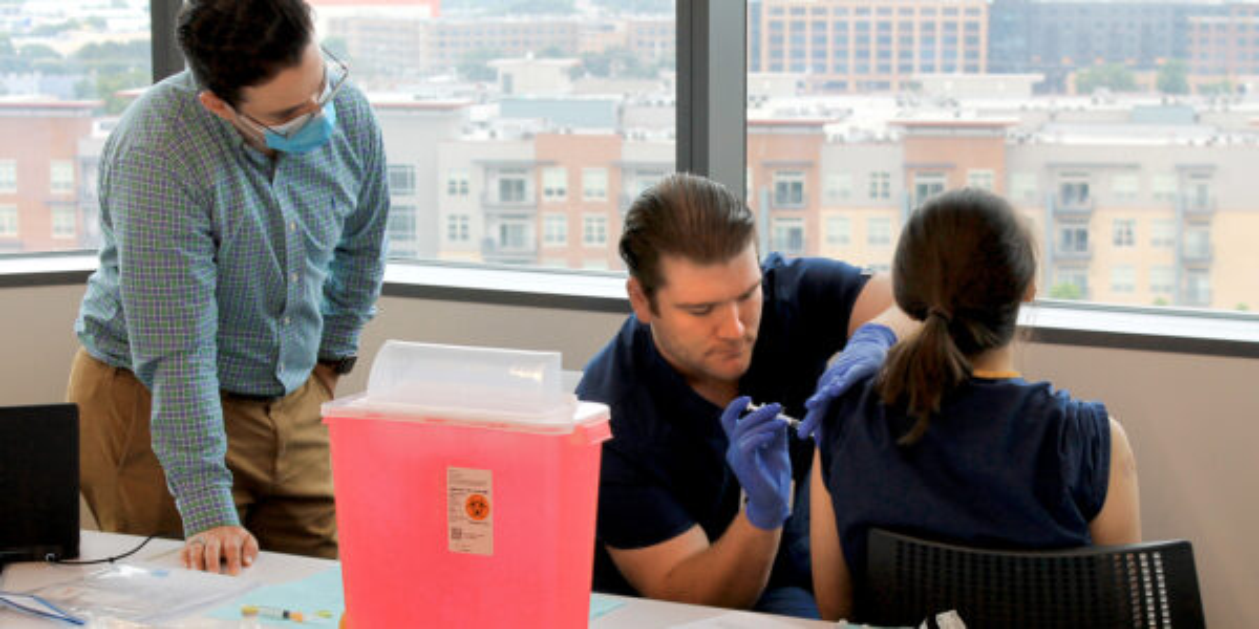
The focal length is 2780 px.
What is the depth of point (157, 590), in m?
2.933
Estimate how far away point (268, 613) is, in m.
2.859
